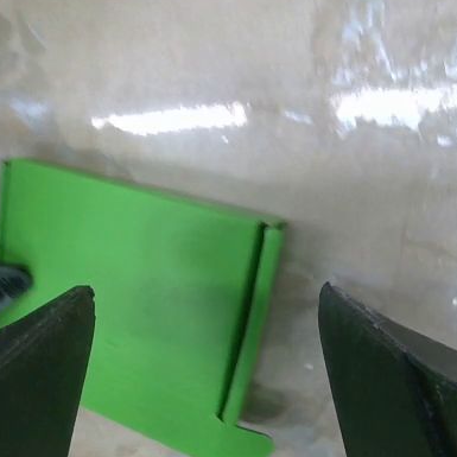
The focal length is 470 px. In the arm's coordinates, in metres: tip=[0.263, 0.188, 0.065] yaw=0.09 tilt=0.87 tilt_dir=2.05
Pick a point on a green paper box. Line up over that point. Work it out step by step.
Green paper box: at (179, 271)
Going straight down, the gripper lands at: (233, 280)
Offset right in the image ≈ -0.022 m
Offset up in the image ≈ 0.002 m
Image right, in the arm's axes = (cos(yaw), sin(yaw)) = (cos(0.09), sin(0.09)) = (0.996, 0.090)
Image up, in the arm's axes = (-sin(yaw), cos(yaw)) = (-0.090, 0.996)
Move = offset right × image right + offset up × image up = -0.022 × (0.996, 0.090) + 0.002 × (-0.090, 0.996) = (-0.022, 0.000) m
New position = tip + move = (0.263, 0.188) + (-0.022, 0.000) = (0.241, 0.188) m
Length of the move = √((-0.022)² + 0.000²) = 0.022 m
Lined up to begin with (within 0.02 m)? 0.022 ≥ 0.02, so no
